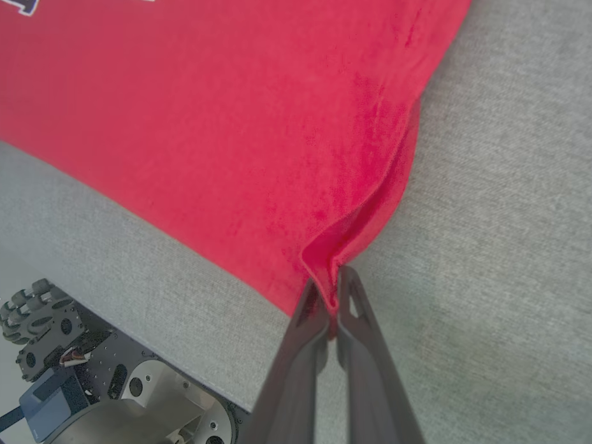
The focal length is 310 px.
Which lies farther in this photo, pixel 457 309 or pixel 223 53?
pixel 223 53

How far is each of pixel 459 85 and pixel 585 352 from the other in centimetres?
10.3

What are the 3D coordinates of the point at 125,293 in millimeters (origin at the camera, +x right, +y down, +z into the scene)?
(-97, 41, 186)

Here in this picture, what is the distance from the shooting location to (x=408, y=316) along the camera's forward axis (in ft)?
0.38

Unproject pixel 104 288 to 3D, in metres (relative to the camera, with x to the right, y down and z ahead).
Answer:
(-0.113, 0.039, 0.193)

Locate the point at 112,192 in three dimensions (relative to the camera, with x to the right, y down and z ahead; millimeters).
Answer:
(-97, -16, 178)

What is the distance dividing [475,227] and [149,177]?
0.497 ft

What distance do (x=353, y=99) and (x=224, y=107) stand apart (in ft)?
0.20

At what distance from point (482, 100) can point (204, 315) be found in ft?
0.50

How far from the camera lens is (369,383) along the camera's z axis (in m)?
0.06

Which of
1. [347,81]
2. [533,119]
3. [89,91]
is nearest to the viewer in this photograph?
[533,119]

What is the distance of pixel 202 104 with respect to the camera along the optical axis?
0.518ft

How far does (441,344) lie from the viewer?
11.0 centimetres

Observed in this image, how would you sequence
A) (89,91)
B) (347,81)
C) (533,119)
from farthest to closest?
1. (89,91)
2. (347,81)
3. (533,119)

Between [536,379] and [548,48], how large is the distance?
0.12 m

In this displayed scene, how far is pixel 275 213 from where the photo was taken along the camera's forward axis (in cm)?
14.0

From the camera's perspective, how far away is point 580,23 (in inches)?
3.94

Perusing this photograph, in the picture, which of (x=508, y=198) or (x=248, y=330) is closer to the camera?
(x=508, y=198)

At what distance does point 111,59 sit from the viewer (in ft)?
0.58

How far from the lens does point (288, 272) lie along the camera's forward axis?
13.5cm

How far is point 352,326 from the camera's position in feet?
0.25

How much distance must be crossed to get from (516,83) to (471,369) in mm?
104

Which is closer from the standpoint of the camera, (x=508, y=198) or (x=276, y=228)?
(x=508, y=198)
